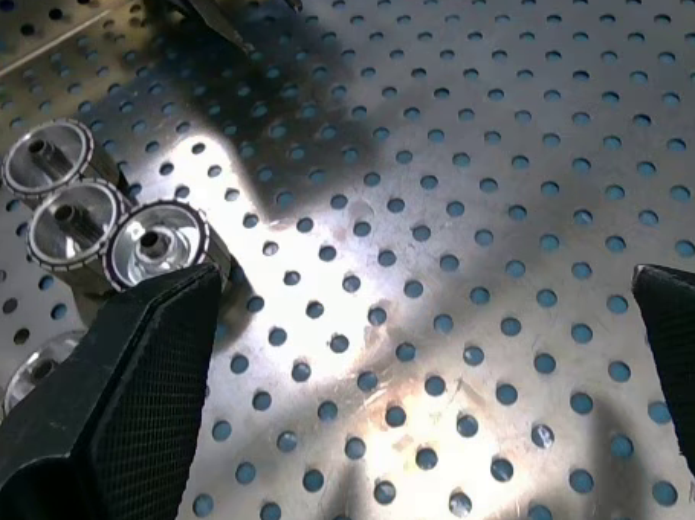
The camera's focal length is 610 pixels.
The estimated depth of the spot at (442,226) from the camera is 20 cm.
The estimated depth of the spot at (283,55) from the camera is 25 cm.
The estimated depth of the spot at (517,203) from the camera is 20 cm.
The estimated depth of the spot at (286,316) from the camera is 20 cm.
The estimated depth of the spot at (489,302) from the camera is 19 cm.
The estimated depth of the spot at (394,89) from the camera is 23 cm.
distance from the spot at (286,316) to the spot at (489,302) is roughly 7 cm
